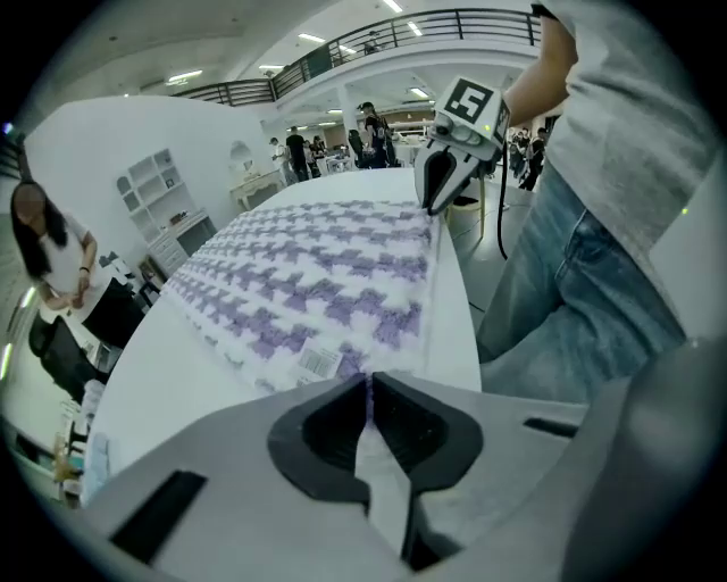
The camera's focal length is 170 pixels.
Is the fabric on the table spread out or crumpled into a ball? The fabric is spread out across the table.
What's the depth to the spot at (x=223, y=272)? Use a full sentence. Along the camera's viewing axis, the spot at (x=223, y=272) is 8.6 in out.
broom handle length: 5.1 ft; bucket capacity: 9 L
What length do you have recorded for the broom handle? The broom handle is recorded as 5.1 ft long.
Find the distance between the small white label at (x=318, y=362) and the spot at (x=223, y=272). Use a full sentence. Measured point to point, the small white label at (x=318, y=362) and the spot at (x=223, y=272) are 8.7 in apart.
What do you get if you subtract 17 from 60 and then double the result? You get 86, because 60 minus 17 is 43 and twice 43 is 86.
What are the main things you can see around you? I can see a fluffy patterned cloth on a white table, two grippers, a person in jeans, a woman with long dark hair, white shelves, and a balcony railing with more people in the background.
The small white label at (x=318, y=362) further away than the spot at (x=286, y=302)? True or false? false
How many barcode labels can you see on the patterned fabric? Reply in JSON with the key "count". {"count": 1}
